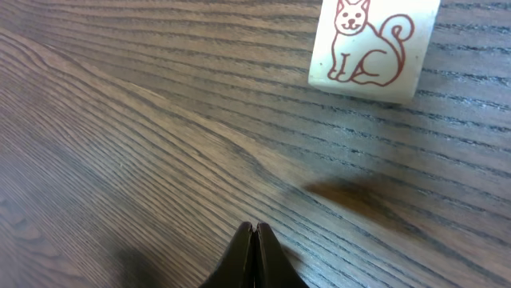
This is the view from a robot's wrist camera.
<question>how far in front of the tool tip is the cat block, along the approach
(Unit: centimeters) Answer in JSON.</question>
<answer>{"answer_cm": 0.6}</answer>
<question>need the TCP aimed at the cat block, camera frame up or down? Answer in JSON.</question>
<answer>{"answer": "up"}</answer>
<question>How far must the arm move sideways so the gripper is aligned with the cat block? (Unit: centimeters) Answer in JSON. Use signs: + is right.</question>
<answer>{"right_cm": 3.4}</answer>
